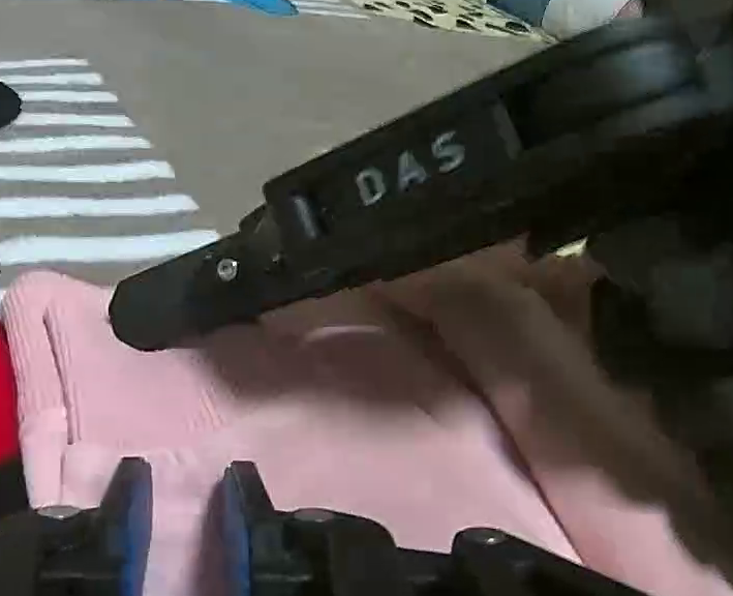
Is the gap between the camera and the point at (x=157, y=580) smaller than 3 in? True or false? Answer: False
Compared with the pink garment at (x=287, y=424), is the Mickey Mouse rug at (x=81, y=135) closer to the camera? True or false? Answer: False
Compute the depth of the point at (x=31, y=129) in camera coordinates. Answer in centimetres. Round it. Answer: 27
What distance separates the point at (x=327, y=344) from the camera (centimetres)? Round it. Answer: 20
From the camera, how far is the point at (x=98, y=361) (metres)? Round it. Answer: 0.17
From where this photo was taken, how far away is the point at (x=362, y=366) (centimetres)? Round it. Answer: 20
